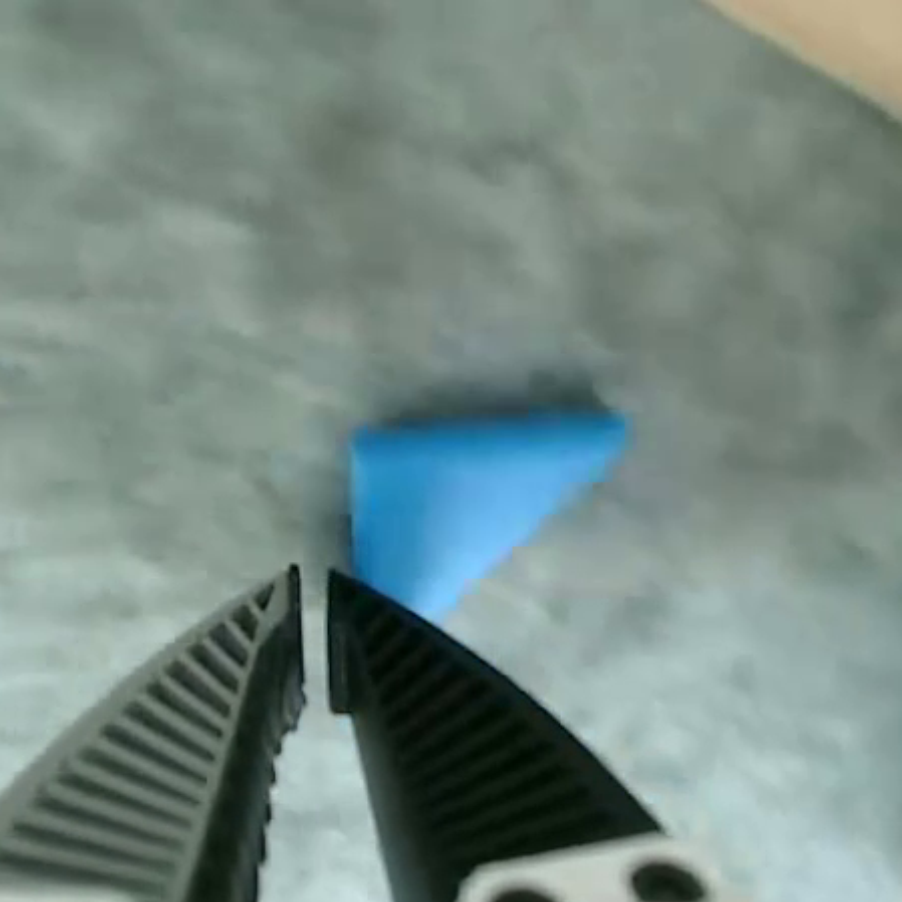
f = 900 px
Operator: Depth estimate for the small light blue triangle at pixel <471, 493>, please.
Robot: 11.6 centimeters
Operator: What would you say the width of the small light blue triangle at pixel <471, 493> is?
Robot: 2.4 centimeters
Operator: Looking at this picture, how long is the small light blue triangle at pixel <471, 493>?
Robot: 3.6 centimeters
